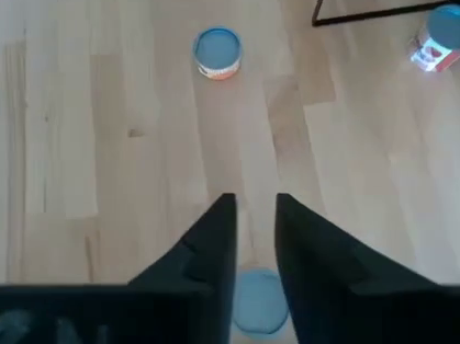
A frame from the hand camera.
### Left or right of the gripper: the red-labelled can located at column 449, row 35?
Right.

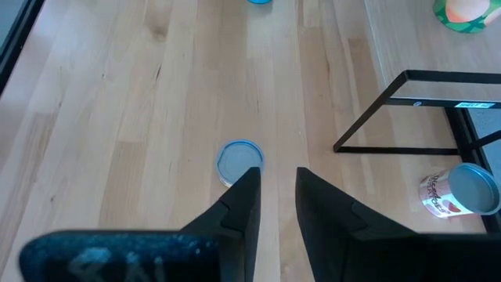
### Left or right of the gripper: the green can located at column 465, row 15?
Right.

